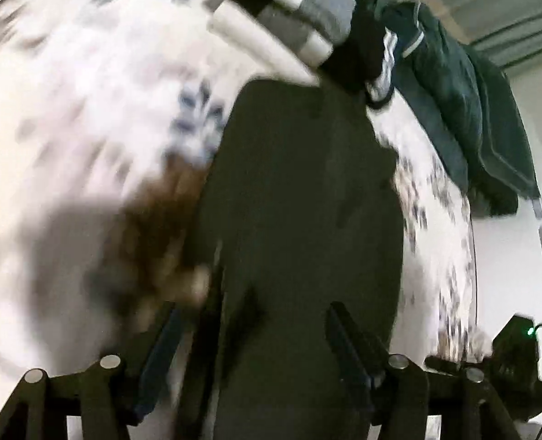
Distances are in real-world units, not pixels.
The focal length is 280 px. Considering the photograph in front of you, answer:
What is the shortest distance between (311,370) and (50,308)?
0.216m

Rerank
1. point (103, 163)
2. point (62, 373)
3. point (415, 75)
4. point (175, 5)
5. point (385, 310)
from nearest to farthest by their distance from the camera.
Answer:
point (62, 373) → point (103, 163) → point (175, 5) → point (385, 310) → point (415, 75)

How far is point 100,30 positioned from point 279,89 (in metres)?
0.209

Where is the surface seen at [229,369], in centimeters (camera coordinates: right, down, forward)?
(-3.0, 11.0, 18.4)

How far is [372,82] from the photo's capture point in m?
0.311

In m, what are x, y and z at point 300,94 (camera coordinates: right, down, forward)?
(0.039, -0.157, 0.326)

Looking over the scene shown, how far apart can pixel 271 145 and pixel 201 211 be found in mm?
108

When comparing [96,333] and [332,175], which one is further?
[332,175]

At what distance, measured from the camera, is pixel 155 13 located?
223 millimetres

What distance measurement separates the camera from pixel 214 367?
7.06 inches

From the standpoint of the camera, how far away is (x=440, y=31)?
1.906 ft

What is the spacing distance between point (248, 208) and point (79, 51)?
0.207 m

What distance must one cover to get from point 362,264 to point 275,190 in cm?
13.8

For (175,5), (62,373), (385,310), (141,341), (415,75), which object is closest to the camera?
(141,341)

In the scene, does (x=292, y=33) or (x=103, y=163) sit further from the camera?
(x=292, y=33)

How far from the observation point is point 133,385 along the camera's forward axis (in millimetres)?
60

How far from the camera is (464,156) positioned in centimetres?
68.8

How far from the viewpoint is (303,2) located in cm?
24.8

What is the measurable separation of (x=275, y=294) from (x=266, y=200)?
0.082 m

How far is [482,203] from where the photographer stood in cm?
80.2

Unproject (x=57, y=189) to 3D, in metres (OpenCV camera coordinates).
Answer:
(-0.137, -0.022, 0.142)

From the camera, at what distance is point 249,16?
274 millimetres

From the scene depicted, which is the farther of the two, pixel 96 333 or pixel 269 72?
pixel 269 72
